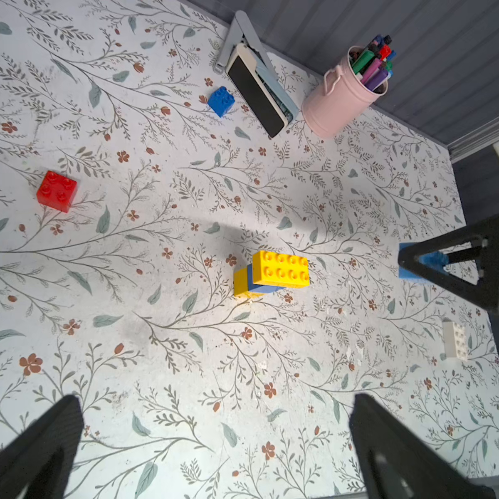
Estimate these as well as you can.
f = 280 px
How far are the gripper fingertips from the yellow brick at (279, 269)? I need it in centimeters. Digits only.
22.4

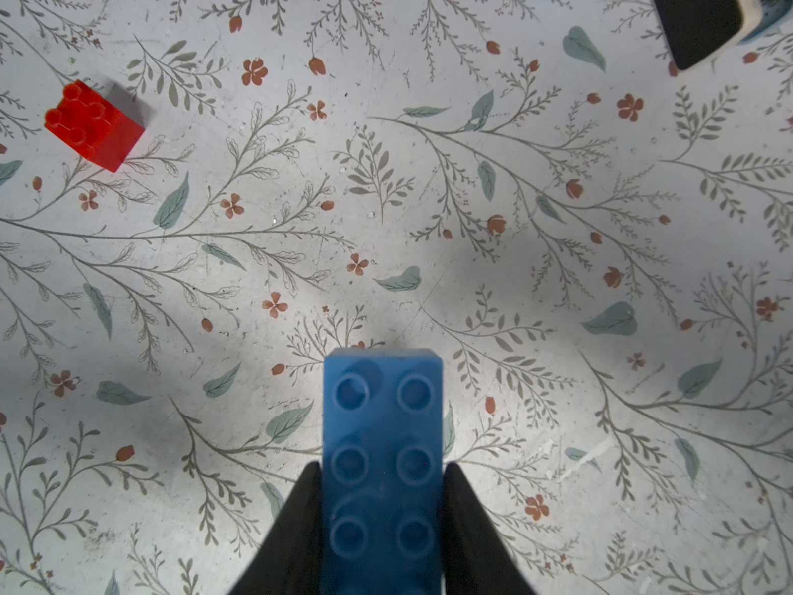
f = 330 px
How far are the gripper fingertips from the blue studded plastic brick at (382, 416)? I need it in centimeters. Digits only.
2.9

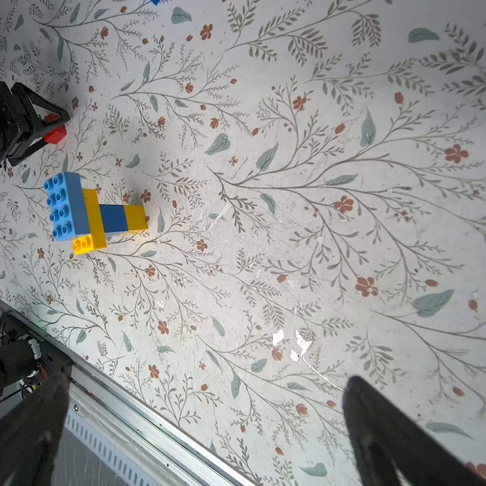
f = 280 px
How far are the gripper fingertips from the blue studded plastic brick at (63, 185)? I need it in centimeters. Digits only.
26.1

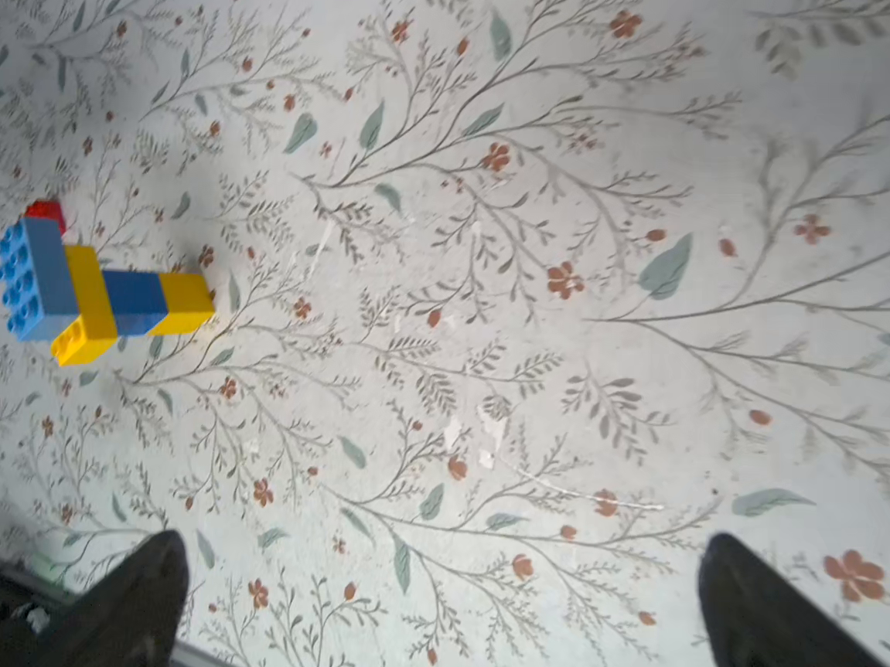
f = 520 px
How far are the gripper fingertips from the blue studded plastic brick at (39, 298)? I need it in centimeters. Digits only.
30.9

